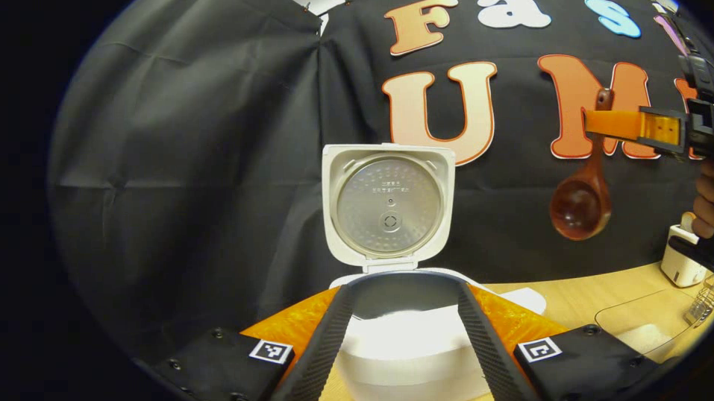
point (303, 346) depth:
8.4 centimeters
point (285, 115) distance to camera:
71.0 centimeters
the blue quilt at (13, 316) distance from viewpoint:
no blue quilt in view
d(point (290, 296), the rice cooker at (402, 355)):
59.8 centimeters
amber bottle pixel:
not in the image
